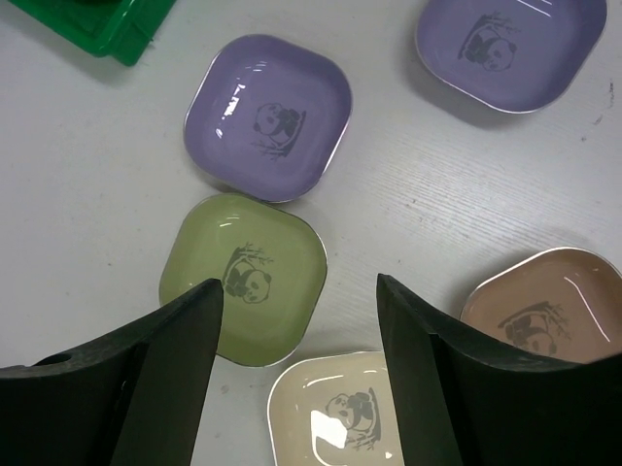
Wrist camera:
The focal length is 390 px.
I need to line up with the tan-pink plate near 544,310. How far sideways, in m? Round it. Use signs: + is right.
0.21

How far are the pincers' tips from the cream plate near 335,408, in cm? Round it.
26

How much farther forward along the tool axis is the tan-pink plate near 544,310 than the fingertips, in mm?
87

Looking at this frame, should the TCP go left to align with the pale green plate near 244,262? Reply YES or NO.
YES

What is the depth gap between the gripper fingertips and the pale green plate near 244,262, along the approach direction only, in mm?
143

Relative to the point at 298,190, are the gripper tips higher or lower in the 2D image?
lower

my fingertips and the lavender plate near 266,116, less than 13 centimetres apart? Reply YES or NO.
NO

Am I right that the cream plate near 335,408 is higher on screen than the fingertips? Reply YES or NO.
NO

